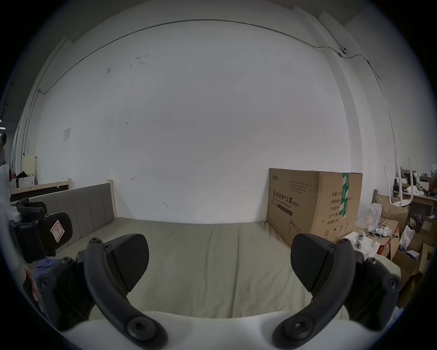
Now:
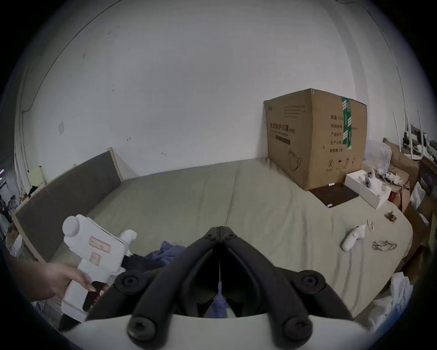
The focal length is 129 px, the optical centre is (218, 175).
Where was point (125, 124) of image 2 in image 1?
[132, 162]
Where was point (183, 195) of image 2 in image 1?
[186, 256]
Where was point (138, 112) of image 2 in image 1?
[148, 155]
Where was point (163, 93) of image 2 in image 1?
[177, 144]
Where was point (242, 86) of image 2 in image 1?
[252, 153]
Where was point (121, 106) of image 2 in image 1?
[132, 142]
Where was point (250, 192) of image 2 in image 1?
[253, 260]
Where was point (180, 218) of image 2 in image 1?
[186, 281]
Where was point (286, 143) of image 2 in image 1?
[288, 214]
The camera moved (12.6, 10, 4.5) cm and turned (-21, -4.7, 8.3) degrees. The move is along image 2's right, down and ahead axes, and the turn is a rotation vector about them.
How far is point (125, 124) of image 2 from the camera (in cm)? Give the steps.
Match in image 1: (132, 162)
Lens distortion: too large to triangulate
Depth ~ 94.8 cm
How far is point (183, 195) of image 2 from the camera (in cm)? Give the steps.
Match in image 1: (186, 256)
Lens distortion: too large to triangulate
Depth ~ 70.3 cm
